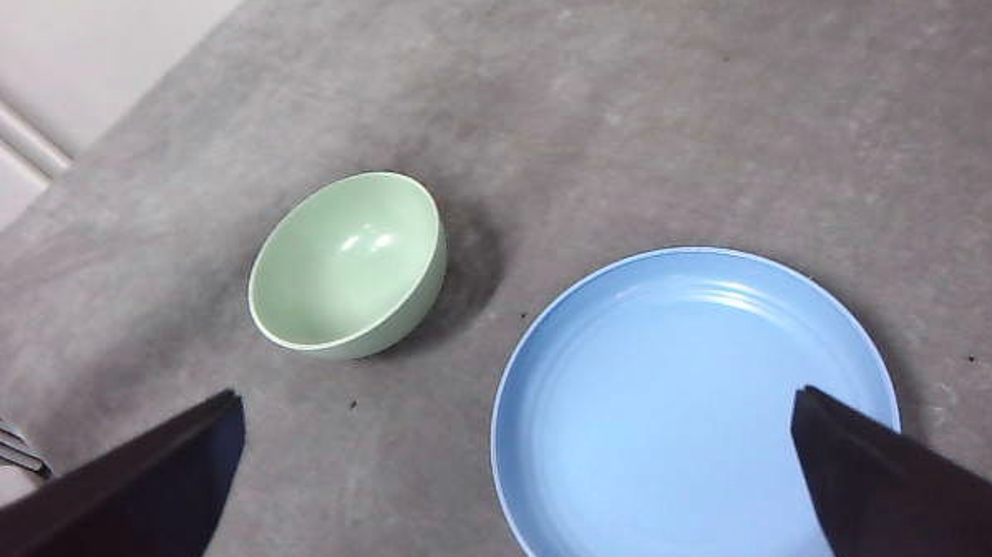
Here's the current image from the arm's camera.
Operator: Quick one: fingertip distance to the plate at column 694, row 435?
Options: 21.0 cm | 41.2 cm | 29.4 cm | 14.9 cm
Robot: 29.4 cm
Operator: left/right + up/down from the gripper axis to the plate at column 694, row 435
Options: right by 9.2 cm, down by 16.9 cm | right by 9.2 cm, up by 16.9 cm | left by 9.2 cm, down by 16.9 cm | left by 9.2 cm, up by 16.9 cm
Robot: right by 9.2 cm, down by 16.9 cm
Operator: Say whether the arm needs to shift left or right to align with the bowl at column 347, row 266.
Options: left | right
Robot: left
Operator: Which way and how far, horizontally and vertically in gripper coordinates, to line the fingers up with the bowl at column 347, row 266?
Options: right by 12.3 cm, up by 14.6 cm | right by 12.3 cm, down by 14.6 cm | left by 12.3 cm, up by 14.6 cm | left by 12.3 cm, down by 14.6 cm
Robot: left by 12.3 cm, down by 14.6 cm
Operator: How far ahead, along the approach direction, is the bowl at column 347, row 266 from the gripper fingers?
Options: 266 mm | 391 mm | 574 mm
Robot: 391 mm
